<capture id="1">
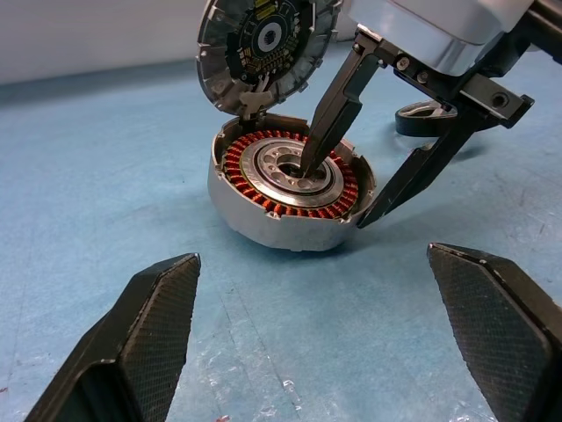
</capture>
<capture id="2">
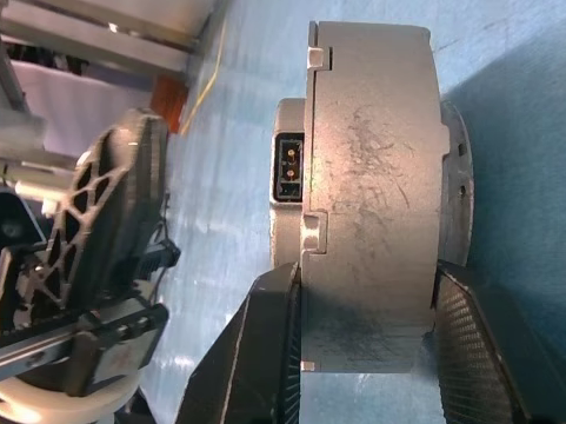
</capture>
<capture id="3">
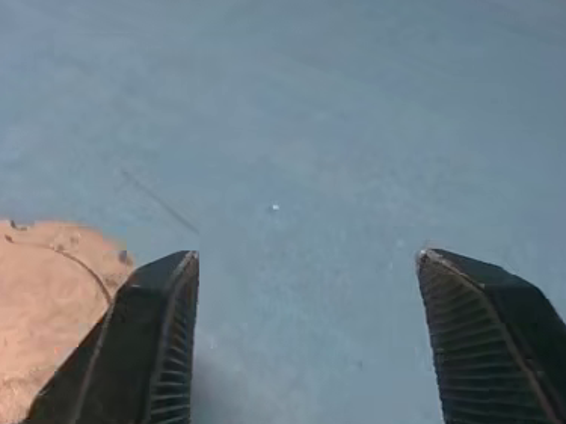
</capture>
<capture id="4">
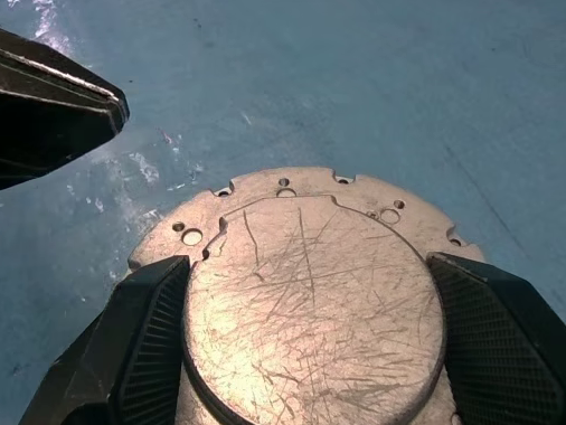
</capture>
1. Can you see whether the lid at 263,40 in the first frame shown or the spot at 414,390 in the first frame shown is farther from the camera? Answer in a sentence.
It would be the lid at 263,40 in the first frame shown.
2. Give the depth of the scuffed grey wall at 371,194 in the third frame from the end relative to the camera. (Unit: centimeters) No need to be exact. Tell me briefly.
Depth: 9 cm.
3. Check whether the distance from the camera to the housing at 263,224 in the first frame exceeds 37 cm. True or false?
false
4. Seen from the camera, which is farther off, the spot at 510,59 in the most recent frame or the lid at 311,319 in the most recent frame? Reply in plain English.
The spot at 510,59 in the most recent frame, I'd say.
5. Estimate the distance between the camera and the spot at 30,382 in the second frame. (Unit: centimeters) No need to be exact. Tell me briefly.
Depth: 17 cm.
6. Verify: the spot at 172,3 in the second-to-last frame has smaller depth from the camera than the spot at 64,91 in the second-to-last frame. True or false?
false
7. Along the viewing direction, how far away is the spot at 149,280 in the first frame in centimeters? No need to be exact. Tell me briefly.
Depth: 8 cm.
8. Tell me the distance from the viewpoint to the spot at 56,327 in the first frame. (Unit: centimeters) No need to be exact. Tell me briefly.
Estimated at 15 cm.
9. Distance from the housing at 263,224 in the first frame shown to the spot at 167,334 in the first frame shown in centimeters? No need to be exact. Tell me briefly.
Best guess: 10 cm.
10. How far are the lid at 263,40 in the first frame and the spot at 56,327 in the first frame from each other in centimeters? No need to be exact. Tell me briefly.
About 17 cm.
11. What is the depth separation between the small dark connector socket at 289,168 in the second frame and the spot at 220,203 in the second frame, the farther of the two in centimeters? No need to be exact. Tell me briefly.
Something like 40 cm.
